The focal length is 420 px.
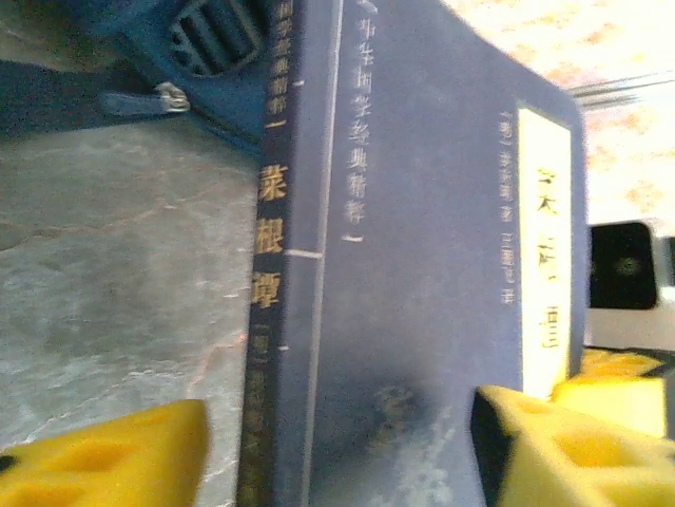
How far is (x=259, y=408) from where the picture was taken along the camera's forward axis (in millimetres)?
71

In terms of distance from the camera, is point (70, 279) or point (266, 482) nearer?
point (266, 482)

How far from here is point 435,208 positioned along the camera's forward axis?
98 millimetres

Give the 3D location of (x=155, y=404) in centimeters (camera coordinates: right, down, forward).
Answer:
(-9.5, 8.1, 22.2)

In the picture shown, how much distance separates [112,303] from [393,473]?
168 mm

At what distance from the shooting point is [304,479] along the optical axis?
0.240ft

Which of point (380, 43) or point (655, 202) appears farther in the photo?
point (655, 202)

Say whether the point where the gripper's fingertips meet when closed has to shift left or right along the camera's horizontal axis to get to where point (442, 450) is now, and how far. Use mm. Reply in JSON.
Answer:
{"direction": "right", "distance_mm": 25}

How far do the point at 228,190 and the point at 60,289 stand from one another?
0.115 m

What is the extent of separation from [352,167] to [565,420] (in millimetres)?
61

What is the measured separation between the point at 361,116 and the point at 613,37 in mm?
797

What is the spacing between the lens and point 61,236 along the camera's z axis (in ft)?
0.599

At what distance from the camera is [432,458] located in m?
0.096

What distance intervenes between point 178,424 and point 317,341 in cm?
3.1

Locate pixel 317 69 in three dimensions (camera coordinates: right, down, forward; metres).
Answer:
(-0.003, -0.034, 0.077)

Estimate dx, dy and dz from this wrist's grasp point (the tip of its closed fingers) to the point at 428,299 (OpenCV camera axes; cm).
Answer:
(2.1, -2.4, 0.2)

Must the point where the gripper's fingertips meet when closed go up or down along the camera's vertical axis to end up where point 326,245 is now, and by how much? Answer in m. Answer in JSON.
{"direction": "up", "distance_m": 0.036}

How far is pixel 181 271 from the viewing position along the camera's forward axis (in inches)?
9.33

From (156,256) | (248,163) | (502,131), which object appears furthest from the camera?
(248,163)

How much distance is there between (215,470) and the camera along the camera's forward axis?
25.8 centimetres

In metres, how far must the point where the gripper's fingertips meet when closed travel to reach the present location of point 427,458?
0.024

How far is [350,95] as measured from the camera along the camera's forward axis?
0.082 m

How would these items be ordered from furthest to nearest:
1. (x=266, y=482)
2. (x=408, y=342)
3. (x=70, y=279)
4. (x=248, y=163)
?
(x=248, y=163), (x=70, y=279), (x=408, y=342), (x=266, y=482)

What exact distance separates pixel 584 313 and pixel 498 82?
87 millimetres

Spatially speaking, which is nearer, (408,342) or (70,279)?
(408,342)

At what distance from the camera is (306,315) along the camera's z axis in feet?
0.241

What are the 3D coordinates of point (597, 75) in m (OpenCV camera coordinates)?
(0.481, -0.324, 0.745)
